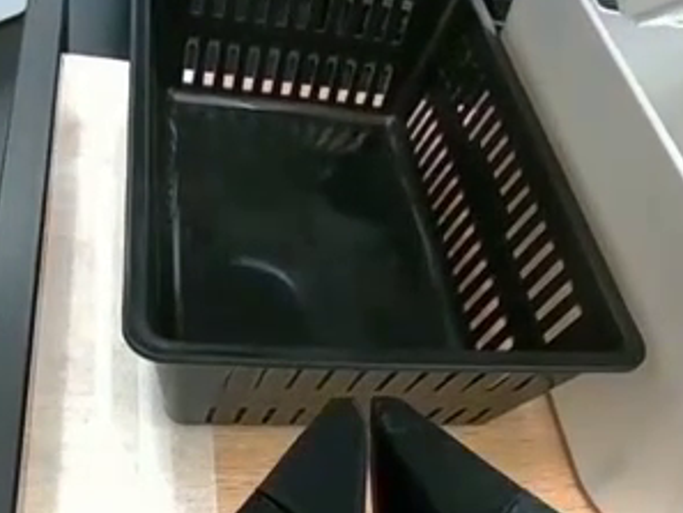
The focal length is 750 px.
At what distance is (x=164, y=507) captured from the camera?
0.546ft

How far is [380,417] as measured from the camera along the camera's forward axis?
0.099m

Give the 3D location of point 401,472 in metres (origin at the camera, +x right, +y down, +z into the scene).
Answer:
(0.007, 0.025, 0.085)

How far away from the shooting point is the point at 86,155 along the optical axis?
0.234 m

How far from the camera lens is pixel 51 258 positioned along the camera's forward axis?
203 mm

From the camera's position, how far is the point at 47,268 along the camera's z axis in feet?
0.660

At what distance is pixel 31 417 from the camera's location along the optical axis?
171mm

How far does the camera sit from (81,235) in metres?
0.212

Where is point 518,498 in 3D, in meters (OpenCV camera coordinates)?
(0.018, 0.024, 0.075)

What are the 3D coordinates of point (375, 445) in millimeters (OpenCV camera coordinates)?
(4, 24, 93)

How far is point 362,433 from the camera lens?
92 mm

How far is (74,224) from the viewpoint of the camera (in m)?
0.214
